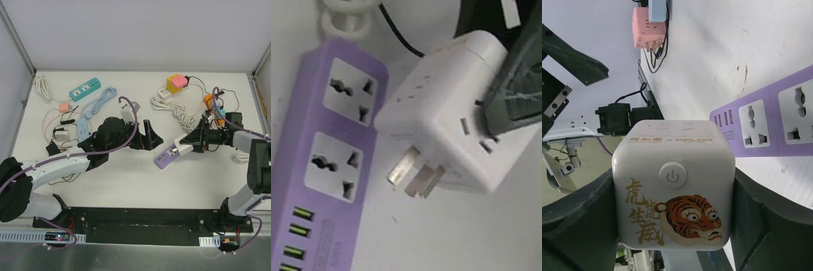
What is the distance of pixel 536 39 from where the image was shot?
251 mm

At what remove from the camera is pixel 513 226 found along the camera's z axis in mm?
447

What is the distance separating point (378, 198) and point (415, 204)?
0.112 feet

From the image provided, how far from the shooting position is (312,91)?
0.315 meters

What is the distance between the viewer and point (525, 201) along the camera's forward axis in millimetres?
466

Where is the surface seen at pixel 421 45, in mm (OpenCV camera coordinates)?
(12, -72, 431)

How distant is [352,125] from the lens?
12.89 inches

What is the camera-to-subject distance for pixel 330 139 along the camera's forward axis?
1.028ft

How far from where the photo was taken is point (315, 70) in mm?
324

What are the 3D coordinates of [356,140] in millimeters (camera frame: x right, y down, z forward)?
(-32, 4, 326)

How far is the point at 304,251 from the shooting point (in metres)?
0.278

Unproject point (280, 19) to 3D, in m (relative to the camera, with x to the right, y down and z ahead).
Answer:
(-0.084, -0.077, 0.354)

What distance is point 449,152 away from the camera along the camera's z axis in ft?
0.786
